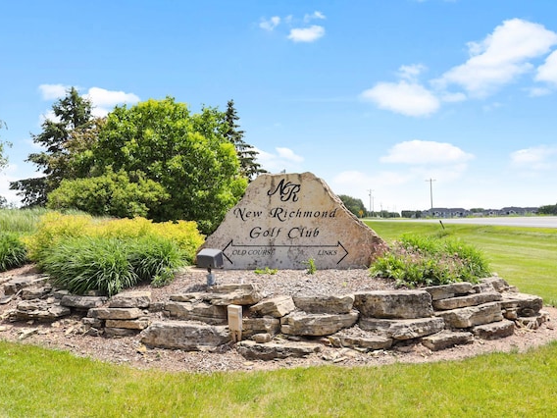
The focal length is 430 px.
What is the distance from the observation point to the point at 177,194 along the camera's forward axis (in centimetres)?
1783

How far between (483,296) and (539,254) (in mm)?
12528

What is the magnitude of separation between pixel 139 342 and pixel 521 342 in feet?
19.1

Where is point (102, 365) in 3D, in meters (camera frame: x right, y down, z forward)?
(-2.30, 2.05, 5.64)

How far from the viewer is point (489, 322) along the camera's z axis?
270 inches

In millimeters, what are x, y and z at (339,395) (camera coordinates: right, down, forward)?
(677, 2062, 4687)

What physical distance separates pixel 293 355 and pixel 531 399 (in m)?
2.88

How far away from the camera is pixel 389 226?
147 ft

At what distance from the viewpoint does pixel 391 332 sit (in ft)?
19.8

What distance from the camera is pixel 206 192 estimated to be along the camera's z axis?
18256 mm

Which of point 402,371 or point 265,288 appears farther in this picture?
point 265,288

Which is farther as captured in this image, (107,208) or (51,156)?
(51,156)

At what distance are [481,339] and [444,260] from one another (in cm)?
169

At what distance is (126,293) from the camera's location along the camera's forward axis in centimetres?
715

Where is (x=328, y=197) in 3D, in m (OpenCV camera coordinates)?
(1.02, -0.23, 8.71)

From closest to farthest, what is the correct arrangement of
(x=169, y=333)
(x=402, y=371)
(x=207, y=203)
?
1. (x=402, y=371)
2. (x=169, y=333)
3. (x=207, y=203)

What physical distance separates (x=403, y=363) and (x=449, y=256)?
10.5 feet

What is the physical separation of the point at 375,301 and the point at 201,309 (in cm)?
267

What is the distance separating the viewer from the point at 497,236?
86.0 ft

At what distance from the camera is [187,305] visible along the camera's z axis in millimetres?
6726

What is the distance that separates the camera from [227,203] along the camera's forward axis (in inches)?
772

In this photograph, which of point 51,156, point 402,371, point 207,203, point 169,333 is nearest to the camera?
point 402,371

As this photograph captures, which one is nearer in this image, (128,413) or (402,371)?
(128,413)
